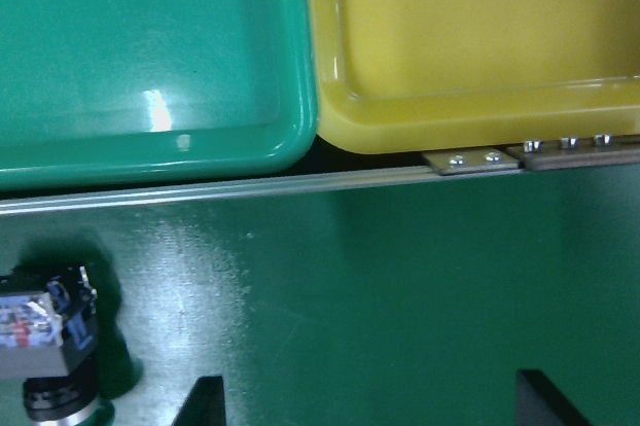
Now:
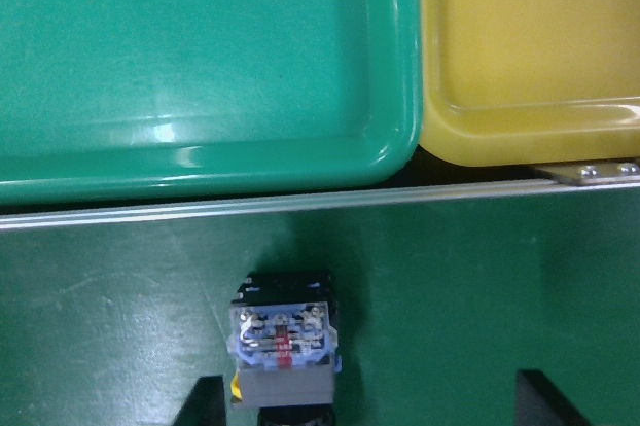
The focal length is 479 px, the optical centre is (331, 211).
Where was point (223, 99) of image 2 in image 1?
[144, 93]
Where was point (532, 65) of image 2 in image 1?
[429, 55]
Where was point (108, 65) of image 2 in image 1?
[37, 64]
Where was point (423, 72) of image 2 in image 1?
[316, 68]
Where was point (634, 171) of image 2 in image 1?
[496, 160]
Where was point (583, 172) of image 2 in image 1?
[452, 161]
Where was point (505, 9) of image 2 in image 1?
[402, 3]
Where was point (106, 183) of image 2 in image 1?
[38, 174]
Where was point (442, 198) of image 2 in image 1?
[319, 187]
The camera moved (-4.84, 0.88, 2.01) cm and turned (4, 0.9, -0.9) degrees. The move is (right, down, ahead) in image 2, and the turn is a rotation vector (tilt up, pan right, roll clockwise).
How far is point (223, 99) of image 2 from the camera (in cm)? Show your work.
Same point in image 1: (144, 93)
Lens distortion: small
Corrected for the turn = (144, 93) rotated by (-4, -0.9, 0.9) degrees = (140, 124)
Disparity in x = 140 − 223 = -83 px
Pixels from centre = 140 − 331 = -191 px
Depth = (focal length × move right − pixels from centre × move ahead) ÷ disparity = (479 × (-4.84) − (-191) × 2.01) ÷ (-83) = (-2318.36 − (-383.91)) ÷ (-83) = -1934.45 ÷ (-83) = 23.3 cm
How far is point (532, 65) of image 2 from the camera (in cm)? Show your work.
Same point in image 1: (429, 55)
Lens distortion: small
Corrected for the turn = (429, 55) rotated by (-4, -0.9, 0.9) degrees = (421, 93)
Disparity in x = 421 − 532 = -111 px
Pixels from centre = 421 − 331 = 90 px
Depth = (focal length × move right − pixels from centre × move ahead) ÷ disparity = (479 × (-4.84) − 90 × 2.01) ÷ (-111) = (-2318.36 − 180.9) ÷ (-111) = -2499.26 ÷ (-111) = 22.5 cm
